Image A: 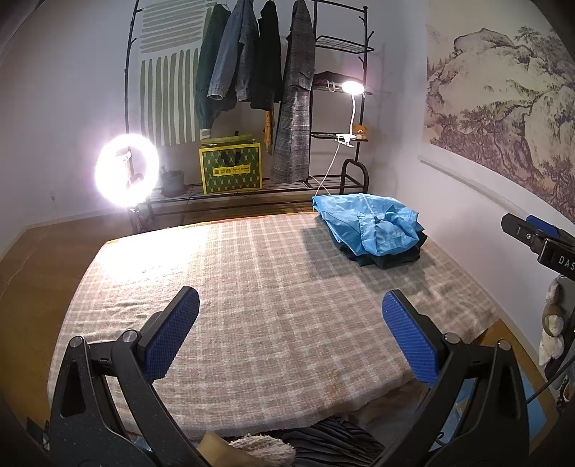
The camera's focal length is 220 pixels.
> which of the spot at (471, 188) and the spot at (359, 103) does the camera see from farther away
spot at (359, 103)
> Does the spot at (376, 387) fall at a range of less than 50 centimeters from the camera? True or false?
True.
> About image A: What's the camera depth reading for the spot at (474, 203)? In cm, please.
86.4
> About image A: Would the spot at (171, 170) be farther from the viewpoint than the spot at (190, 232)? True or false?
True.
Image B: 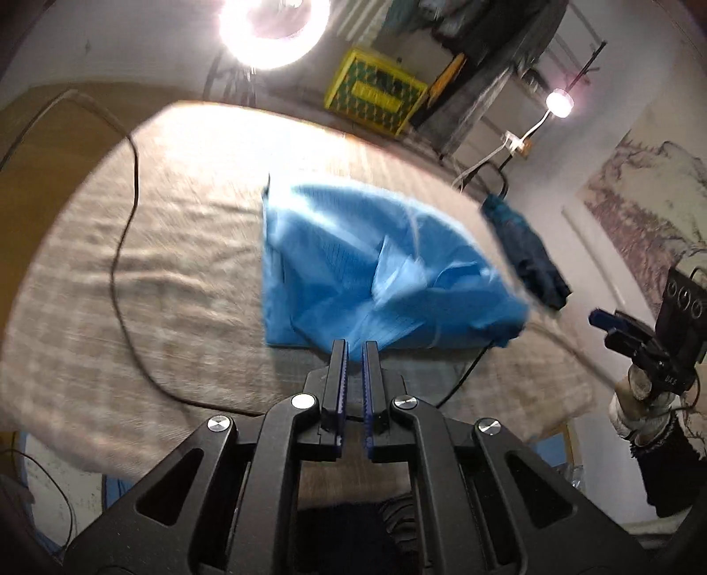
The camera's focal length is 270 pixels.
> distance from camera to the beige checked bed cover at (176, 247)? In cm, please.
26.3
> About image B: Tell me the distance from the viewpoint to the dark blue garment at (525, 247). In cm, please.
63.2
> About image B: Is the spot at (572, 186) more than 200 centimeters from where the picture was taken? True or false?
False.
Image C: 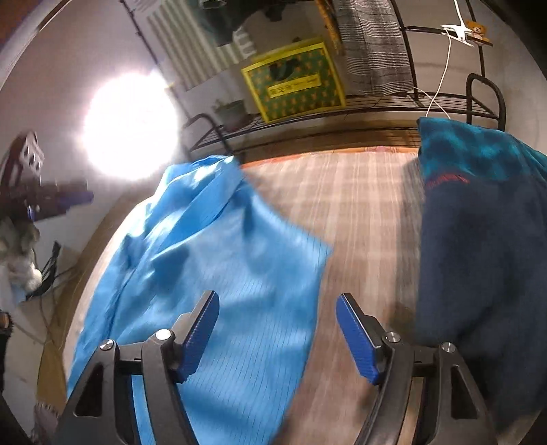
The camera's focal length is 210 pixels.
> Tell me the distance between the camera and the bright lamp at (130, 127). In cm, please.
47.9
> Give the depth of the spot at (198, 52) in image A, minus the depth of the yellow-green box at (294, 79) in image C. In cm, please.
22.0
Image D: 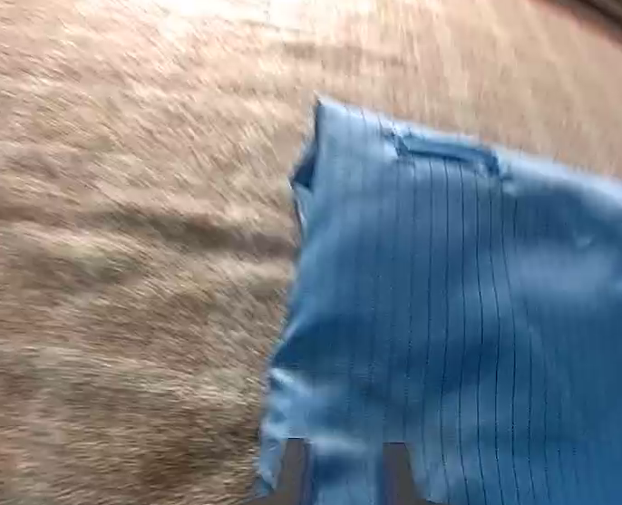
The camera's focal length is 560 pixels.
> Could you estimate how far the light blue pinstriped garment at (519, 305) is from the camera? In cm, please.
17.7
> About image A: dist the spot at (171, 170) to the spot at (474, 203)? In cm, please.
175.7
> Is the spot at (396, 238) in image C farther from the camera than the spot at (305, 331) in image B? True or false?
False.
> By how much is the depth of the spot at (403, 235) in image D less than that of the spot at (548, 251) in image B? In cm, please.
109.7
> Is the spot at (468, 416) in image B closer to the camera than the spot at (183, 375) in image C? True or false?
False.
